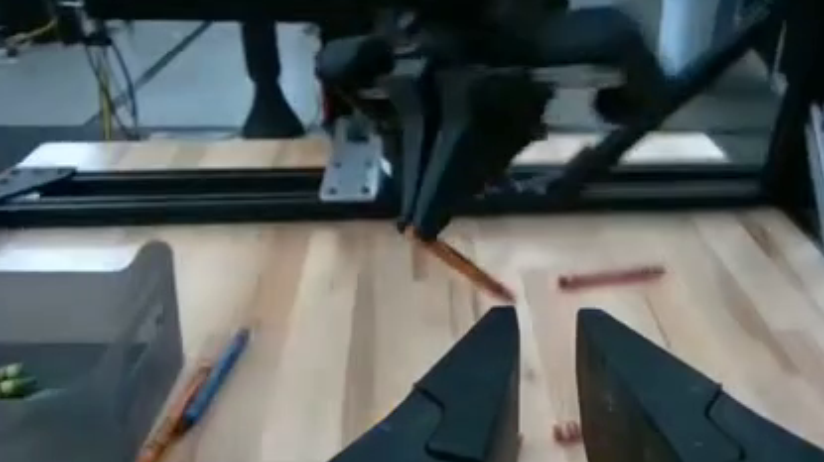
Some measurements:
You point straight at the blue crayon at pixel (x=203, y=397) after moving 18.7 cm left and 18.0 cm down.
In the gripper's forward direction, the gap from the tips to the blue crayon at pixel (x=203, y=397) measures 23.7 cm.
